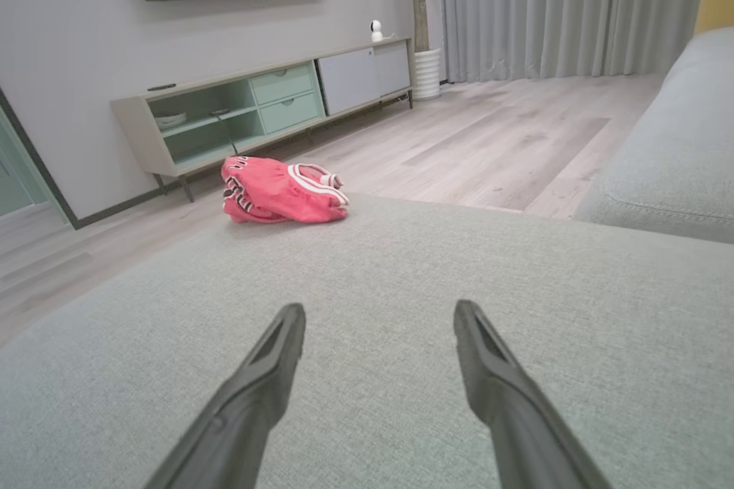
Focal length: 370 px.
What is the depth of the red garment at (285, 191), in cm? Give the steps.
Physical size ≈ 15.5 cm
Edges: (226, 188), (343, 194)
Size in the image = √((343 − 226)² + (194 − 188)²) = 117 px
Distance from the camera = focal length × physical size / size in the image = 370 × 15.5 / 117 = 49.0 cm
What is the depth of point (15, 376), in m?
0.33
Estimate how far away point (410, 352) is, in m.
0.23
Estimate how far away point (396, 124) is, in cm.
263.0
